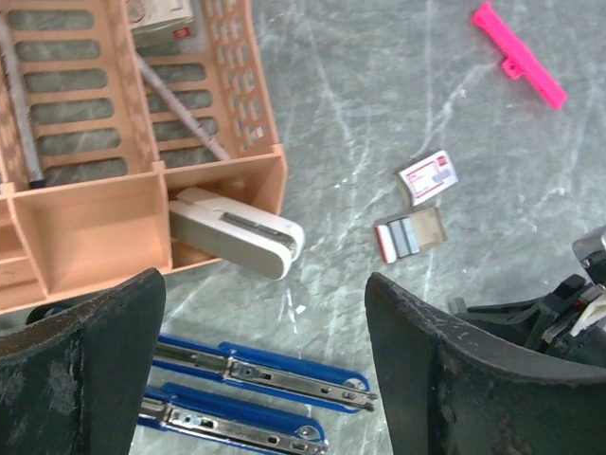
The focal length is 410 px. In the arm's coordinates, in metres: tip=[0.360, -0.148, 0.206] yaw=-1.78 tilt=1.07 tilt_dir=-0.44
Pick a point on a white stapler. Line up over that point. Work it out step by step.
White stapler: at (223, 227)
Going straight down, the gripper lands at: (178, 280)
Offset right in the picture: about 0.020 m
Offset up in the picture: about 0.037 m
Picture right, in the arm's axes = (cos(yaw), sin(yaw)) = (cos(-1.78), sin(-1.78)) = (-0.208, -0.978)
Picture up, in the arm's axes = (-sin(yaw), cos(yaw)) = (0.978, -0.208)
Move = offset right * picture right + offset up * picture up = 0.020 * (-0.208, -0.978) + 0.037 * (0.978, -0.208) = (0.032, -0.027) m
Target = tip + move = (0.360, -0.148) + (0.032, -0.027) = (0.392, -0.175) m
Distance to move = sqrt(0.032^2 + (-0.027)^2) = 0.042 m
Lined up to begin with (within 0.02 m)? 0.042 >= 0.02, so no
